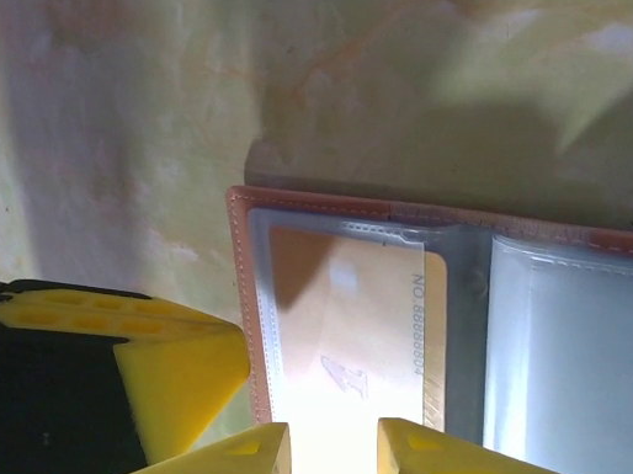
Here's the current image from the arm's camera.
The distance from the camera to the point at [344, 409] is 13.1 centimeters.
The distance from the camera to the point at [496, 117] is 9.4 centimeters.
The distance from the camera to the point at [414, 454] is 7.3 centimeters.
